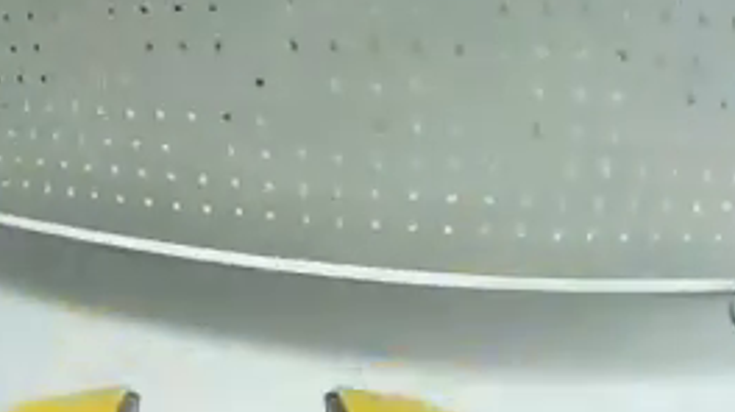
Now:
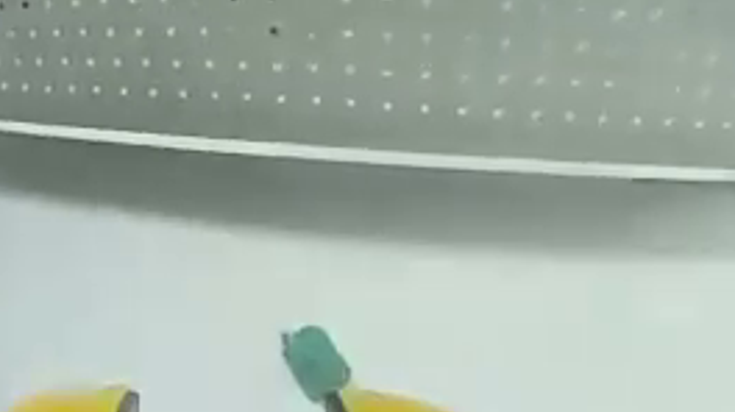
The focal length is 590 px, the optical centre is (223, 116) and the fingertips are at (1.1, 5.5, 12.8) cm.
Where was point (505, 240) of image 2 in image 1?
[488, 357]
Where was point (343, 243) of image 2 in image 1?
[329, 357]
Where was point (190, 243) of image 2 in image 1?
[181, 351]
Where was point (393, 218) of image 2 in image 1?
[386, 334]
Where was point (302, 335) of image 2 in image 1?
out of view
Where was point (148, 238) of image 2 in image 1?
[147, 340]
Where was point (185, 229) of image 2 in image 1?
[176, 337]
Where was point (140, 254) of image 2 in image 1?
[138, 355]
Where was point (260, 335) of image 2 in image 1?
out of view
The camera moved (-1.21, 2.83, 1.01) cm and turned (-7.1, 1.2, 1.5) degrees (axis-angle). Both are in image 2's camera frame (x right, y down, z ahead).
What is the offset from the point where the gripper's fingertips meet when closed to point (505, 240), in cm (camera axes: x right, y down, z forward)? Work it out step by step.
In image 1: (488, 357)
Lens distortion: too large to triangulate
Estimated depth: about 32.9 cm
Right of the camera: about 17.4 cm
Down from the camera: about 7.7 cm
Offset = (right, down, depth) - fingertips = (17.4, 7.7, 32.9) - (1.1, 5.5, 12.8) = (16.3, 2.2, 20.1) cm
Between the fingers? no
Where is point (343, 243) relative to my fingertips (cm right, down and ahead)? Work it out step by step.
In image 1: (329, 357)
Lens distortion: too large to triangulate
Estimated depth: about 35.5 cm
Right of the camera: about 7.5 cm
Down from the camera: about 7.9 cm
Offset = (right, down, depth) - fingertips = (7.5, 7.9, 35.5) - (1.1, 5.5, 12.8) = (6.4, 2.4, 22.7) cm
Between the fingers? no
